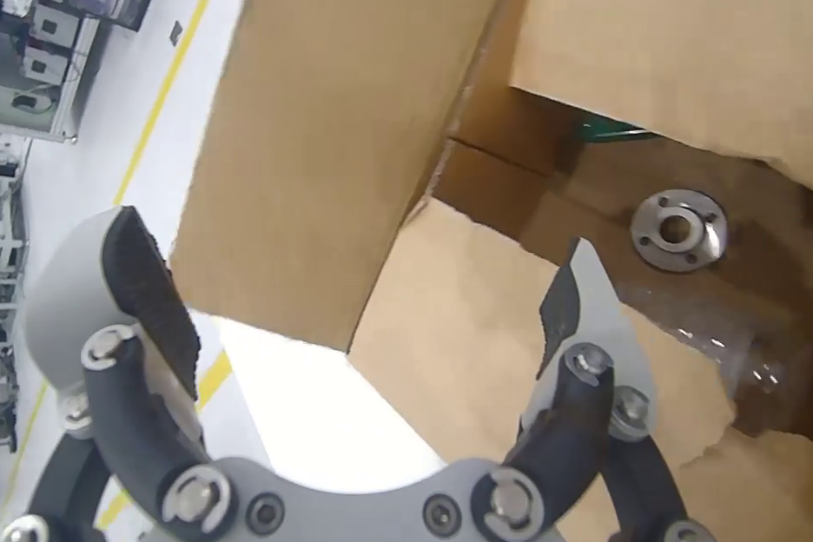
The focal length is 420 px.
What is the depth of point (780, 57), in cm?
14.7
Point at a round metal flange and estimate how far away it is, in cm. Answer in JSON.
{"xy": [679, 228], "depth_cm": 28.2}
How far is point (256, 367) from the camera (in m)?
0.58
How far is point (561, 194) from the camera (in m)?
0.34
